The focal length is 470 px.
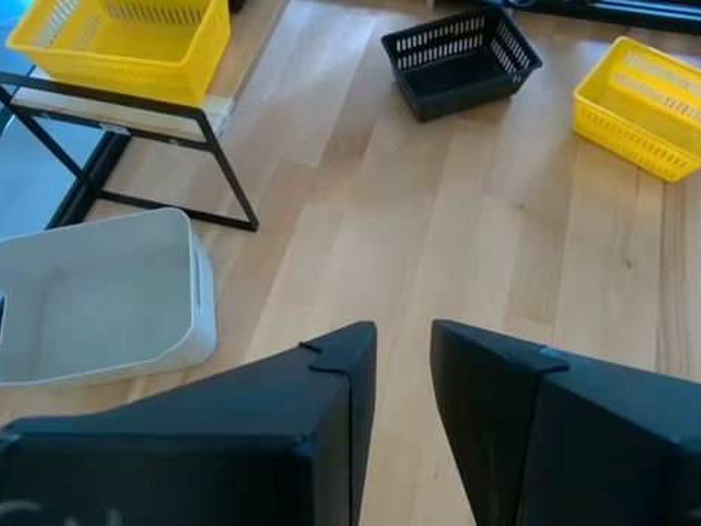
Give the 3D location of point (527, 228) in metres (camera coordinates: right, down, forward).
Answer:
(0.196, -0.038, 0.519)

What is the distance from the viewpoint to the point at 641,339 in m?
0.458

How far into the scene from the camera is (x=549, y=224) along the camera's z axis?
0.520m

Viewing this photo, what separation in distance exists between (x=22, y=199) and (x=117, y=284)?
61.25 inches

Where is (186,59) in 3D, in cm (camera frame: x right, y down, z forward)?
(-12.4, -15.4, 36.0)

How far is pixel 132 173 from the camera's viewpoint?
0.597 m

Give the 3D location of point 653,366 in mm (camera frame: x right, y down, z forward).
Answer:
(292, 99, 446)

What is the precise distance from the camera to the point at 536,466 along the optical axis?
0.204 ft

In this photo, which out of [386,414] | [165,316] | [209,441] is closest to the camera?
[209,441]

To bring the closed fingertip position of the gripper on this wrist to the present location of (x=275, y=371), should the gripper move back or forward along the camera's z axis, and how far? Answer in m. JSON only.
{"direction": "back", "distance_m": 0.041}

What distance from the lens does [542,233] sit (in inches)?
20.27

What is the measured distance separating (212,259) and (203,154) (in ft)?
0.514

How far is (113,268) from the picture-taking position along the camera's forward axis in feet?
1.712

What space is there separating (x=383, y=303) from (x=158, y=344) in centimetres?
23.4

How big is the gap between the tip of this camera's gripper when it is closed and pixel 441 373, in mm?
11

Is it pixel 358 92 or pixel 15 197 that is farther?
pixel 15 197

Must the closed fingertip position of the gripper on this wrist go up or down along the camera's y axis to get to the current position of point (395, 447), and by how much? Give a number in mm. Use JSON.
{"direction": "down", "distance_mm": 149}

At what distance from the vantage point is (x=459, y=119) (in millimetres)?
594

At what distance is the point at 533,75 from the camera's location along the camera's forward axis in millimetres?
622

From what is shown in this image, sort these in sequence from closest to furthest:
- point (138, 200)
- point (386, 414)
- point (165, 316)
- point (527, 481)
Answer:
point (527, 481) → point (386, 414) → point (165, 316) → point (138, 200)

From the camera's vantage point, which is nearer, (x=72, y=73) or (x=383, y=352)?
(x=72, y=73)

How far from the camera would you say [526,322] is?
472mm

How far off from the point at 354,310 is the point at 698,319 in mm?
347

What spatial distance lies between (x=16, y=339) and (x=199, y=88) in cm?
31.1

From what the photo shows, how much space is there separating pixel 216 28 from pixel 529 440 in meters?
0.429

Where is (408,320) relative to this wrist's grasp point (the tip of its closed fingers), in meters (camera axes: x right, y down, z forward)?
(0.047, 0.038, 0.372)

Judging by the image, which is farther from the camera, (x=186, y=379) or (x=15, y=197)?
(x=15, y=197)
